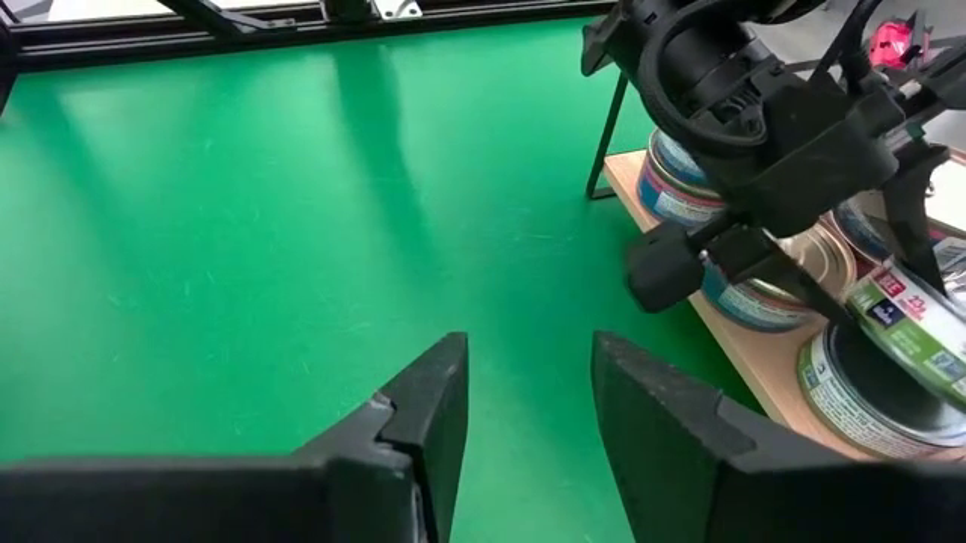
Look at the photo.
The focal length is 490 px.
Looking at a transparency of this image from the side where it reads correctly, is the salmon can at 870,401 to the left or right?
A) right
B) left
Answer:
A)
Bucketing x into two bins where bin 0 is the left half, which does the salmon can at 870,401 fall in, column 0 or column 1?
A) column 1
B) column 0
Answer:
A)
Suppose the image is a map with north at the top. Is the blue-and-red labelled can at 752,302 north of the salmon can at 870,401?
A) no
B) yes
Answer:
B)
